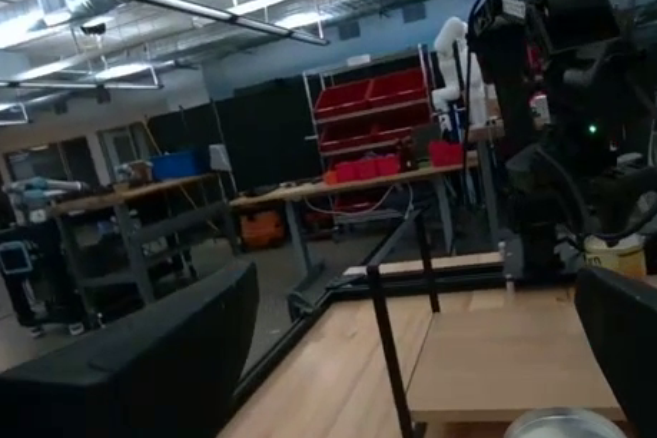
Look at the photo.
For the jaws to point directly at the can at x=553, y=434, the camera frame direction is down.
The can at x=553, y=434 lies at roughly 27.2 cm from the camera.
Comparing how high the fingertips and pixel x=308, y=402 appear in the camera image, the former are higher.
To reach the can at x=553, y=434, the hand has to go right.
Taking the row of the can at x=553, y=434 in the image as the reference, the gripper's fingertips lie above it.
